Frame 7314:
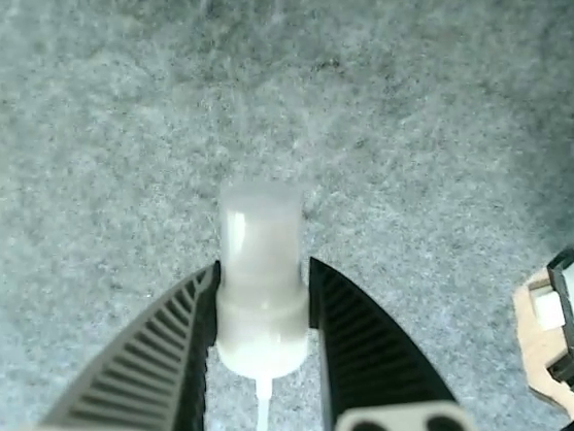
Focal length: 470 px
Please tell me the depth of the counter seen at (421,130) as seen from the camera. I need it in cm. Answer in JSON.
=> {"estimate_cm": 19.3}
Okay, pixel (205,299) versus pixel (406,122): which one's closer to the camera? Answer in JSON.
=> {"estimate": "pixel (205,299)"}
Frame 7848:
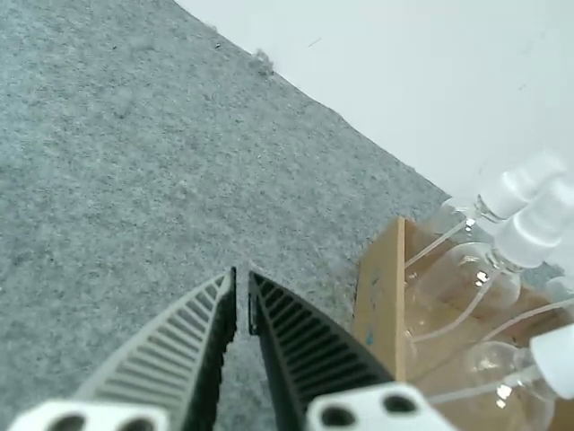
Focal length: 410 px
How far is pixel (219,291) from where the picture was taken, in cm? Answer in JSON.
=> {"estimate_cm": 12.1}
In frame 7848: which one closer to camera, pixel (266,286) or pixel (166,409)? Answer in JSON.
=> {"estimate": "pixel (166,409)"}
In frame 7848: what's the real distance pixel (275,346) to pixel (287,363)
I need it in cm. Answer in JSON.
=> {"estimate_cm": 0.7}
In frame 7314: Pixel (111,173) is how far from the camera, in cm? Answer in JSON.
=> {"estimate_cm": 19.4}
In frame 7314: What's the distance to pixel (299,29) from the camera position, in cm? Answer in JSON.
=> {"estimate_cm": 17.2}
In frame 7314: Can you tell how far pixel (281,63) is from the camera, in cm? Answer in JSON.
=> {"estimate_cm": 17.8}
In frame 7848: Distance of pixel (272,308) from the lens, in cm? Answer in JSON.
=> {"estimate_cm": 11.4}
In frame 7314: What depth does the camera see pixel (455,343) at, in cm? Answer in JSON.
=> {"estimate_cm": 24.5}
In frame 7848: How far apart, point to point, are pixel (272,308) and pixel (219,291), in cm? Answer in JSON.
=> {"estimate_cm": 1.8}
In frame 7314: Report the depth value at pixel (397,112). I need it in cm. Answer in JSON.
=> {"estimate_cm": 18.9}
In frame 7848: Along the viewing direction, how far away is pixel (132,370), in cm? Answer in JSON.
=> {"estimate_cm": 8.6}
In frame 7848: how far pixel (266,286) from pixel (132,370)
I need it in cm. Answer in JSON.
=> {"estimate_cm": 5.0}
